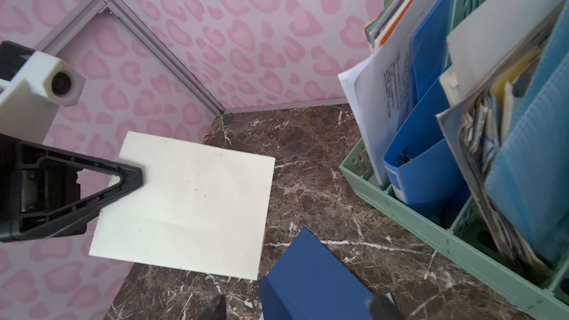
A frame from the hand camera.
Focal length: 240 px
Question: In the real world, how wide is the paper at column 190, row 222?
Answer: 4.4 inches or so.

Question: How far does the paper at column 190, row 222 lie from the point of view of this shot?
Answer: The depth is 7.8 inches.

